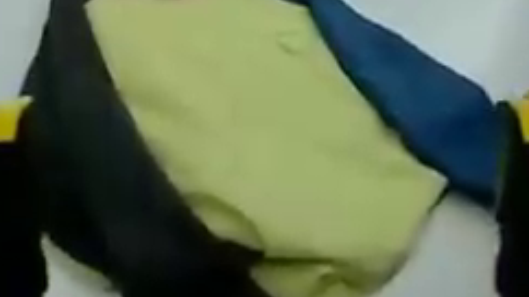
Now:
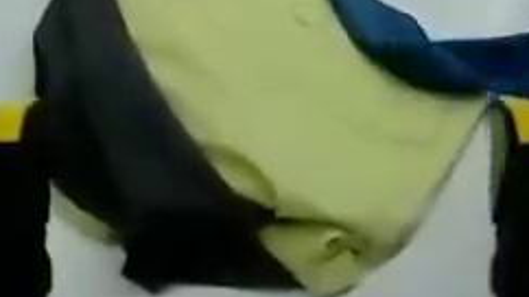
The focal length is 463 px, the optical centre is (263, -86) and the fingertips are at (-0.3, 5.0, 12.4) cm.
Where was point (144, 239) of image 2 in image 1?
[139, 288]
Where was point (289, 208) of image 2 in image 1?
[277, 249]
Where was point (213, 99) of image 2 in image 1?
[197, 144]
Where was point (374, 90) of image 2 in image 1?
[363, 117]
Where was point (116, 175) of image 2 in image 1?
[104, 228]
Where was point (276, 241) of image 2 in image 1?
[268, 279]
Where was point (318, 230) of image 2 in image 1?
[308, 267]
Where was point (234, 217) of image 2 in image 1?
[223, 262]
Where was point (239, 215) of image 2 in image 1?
[227, 259]
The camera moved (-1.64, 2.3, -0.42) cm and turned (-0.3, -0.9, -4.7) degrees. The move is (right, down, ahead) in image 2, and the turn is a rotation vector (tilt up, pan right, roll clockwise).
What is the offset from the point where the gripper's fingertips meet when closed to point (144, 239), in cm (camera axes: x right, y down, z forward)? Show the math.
In image 1: (139, 288)
Lens distortion: too large to triangulate
Estimated depth ≈ 15.7 cm
Right of the camera ≈ -5.1 cm
Down from the camera ≈ 13.9 cm
From the fingertips = (right, down, depth) − fingertips = (-5.1, 13.9, 15.7) − (-0.3, 5.0, 12.4) = (-4.8, 8.9, 3.3) cm
If I closed now, would that point be between the fingertips? no
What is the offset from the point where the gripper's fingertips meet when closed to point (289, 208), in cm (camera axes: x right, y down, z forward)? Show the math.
In image 1: (277, 249)
Lens distortion: too large to triangulate
Estimated depth ≈ 18.6 cm
Right of the camera ≈ 1.2 cm
Down from the camera ≈ 13.9 cm
From the fingertips = (right, down, depth) − fingertips = (1.2, 13.9, 18.6) − (-0.3, 5.0, 12.4) = (1.5, 8.9, 6.2) cm
If I closed now, would that point be between the fingertips? no
